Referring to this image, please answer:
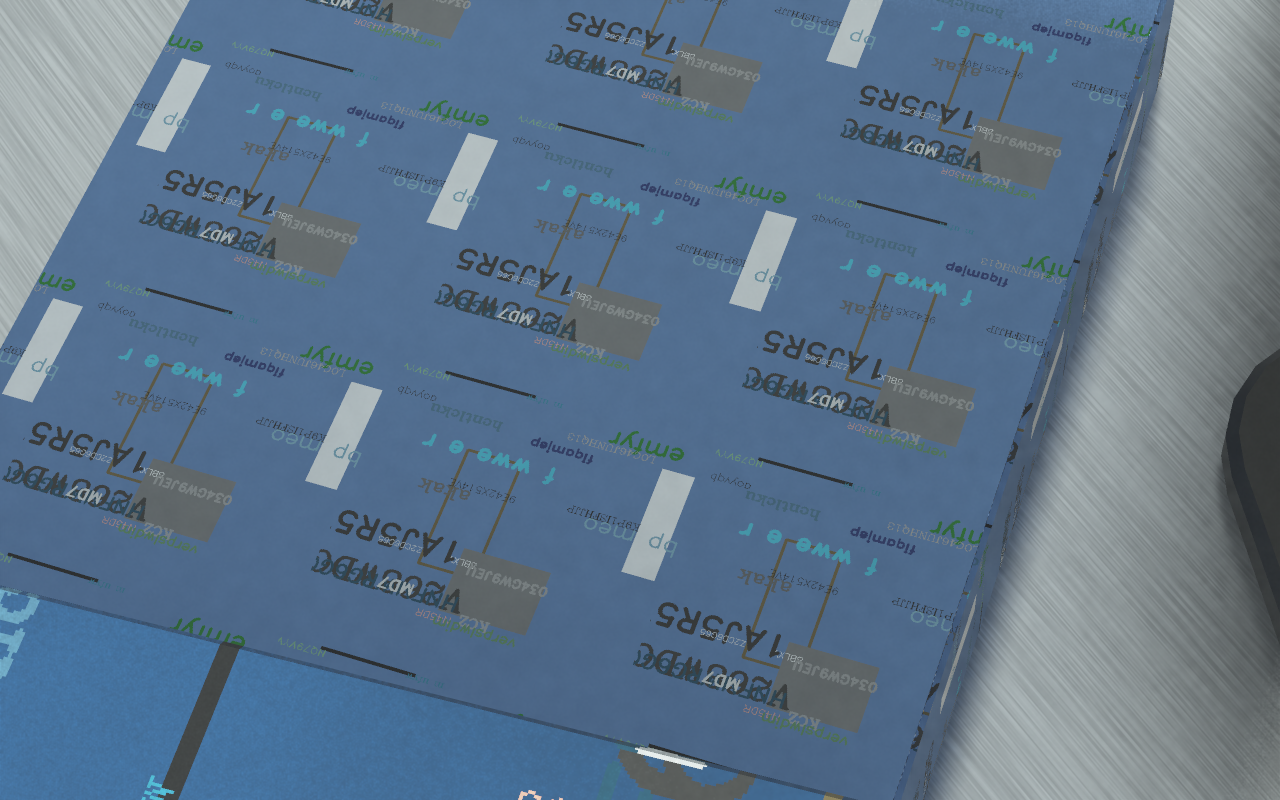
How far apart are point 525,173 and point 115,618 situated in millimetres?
225

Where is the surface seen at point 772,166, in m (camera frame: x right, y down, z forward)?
(0.023, -0.040, 0.542)

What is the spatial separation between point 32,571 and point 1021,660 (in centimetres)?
16.2

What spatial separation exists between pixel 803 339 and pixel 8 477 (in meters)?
0.131

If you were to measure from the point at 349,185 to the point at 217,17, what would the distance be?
0.045 metres

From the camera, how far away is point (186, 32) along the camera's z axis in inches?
22.15

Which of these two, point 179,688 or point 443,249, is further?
point 443,249

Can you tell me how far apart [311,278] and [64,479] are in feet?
0.177

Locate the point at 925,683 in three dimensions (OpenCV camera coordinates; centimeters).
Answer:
(4.4, 4.3, 48.8)

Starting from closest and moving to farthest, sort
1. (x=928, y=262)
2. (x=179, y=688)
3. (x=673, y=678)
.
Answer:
1. (x=179, y=688)
2. (x=673, y=678)
3. (x=928, y=262)

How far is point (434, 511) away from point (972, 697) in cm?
9.5

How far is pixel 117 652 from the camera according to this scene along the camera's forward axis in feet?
1.074

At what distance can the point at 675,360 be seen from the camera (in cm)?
52.2

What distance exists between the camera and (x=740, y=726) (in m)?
0.485

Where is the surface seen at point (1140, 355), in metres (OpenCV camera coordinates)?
(0.088, -0.008, 0.562)

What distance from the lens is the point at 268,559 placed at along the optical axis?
1.652 ft

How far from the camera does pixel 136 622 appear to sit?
1.080 feet

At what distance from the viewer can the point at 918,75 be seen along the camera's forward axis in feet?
1.812

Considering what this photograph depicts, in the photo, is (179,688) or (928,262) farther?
(928,262)

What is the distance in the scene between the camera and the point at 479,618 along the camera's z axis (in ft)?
1.629

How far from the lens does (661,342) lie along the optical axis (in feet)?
1.718

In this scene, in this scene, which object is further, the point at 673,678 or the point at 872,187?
the point at 872,187

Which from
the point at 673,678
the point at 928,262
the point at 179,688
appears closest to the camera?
the point at 179,688
